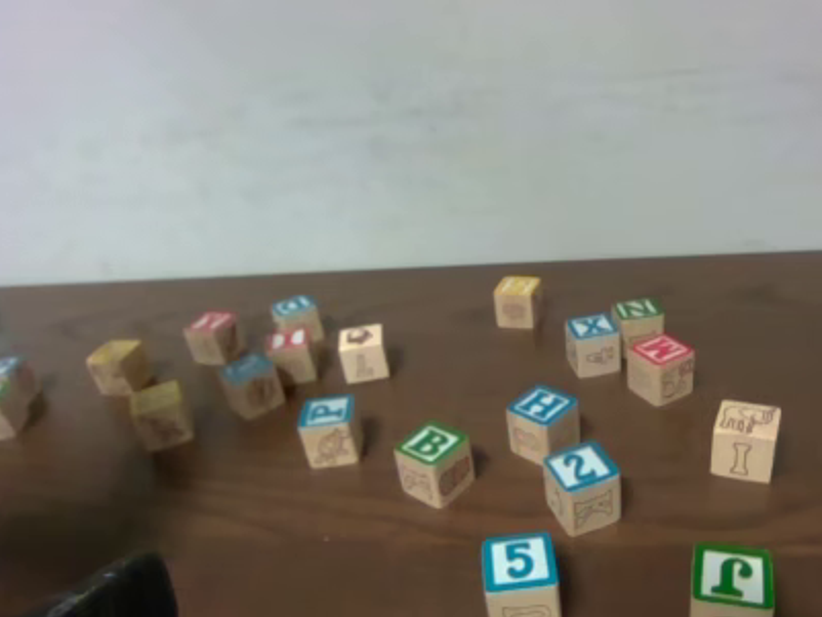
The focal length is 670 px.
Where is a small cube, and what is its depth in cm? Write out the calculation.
Pixel: (745, 429)
Edges: (738, 479), (750, 404)
Span in the image = sqrt((750 - 738)^2 + (479 - 404)^2) = 76 px
True span ≈ 3.9 cm
Distance from the camera = focal length * true span / span in the image = 670 * 3.9 / 76 = 34.4 cm
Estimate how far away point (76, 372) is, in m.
0.536
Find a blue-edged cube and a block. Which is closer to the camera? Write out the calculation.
Blue-edged cube: pixel (546, 408), depth ≈ 36.4 cm
Block: pixel (732, 603), depth ≈ 24.9 cm
Compare the depths: 24.9 < 36.4
Answer: block
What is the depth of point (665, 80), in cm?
52.6
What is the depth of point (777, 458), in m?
0.357
